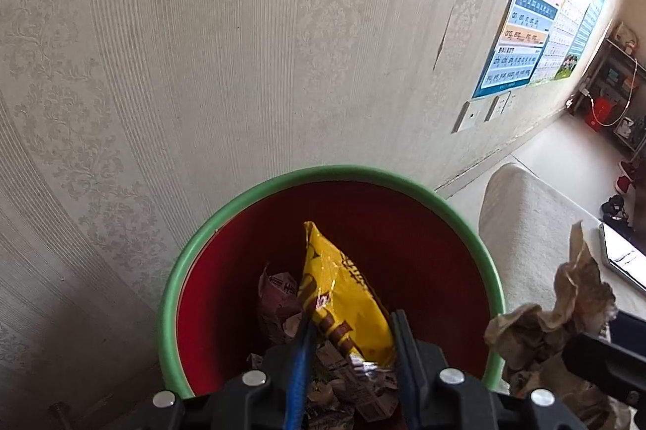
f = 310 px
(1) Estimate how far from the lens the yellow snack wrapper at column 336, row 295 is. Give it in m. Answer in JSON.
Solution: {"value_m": 0.112}
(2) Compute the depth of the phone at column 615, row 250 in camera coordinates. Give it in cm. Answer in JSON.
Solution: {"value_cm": 30.0}
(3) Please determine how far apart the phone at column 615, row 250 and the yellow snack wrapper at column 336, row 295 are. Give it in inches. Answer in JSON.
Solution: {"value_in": 15.8}
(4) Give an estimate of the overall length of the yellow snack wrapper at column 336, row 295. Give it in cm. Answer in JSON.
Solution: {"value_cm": 5.3}
